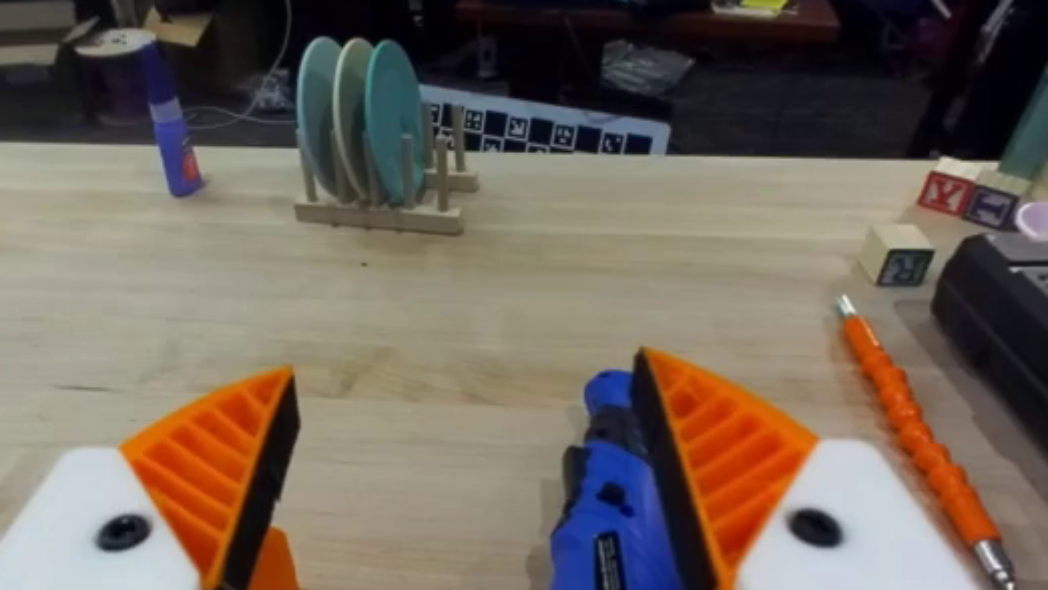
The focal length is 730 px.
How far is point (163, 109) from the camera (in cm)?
55.9
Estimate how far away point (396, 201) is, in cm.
53.7
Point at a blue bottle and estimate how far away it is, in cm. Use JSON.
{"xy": [183, 175], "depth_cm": 58.9}
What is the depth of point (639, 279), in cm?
49.3
